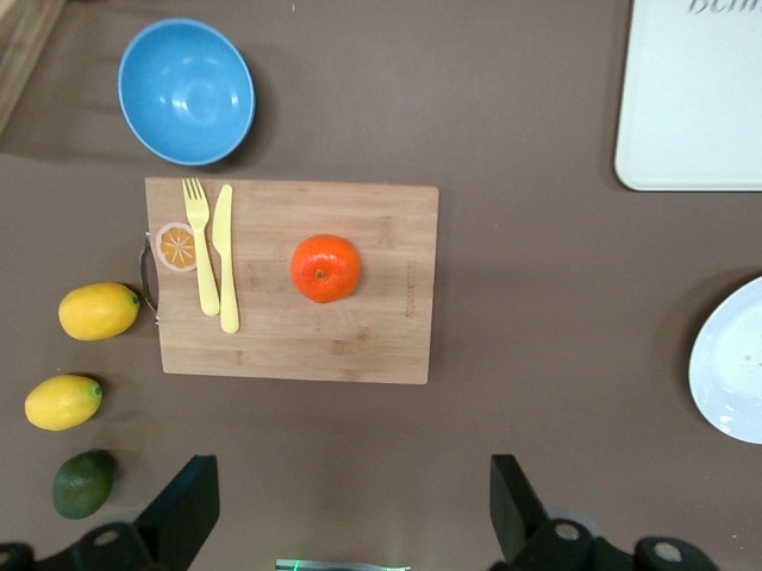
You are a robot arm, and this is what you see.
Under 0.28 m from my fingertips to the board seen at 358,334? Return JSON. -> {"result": false}
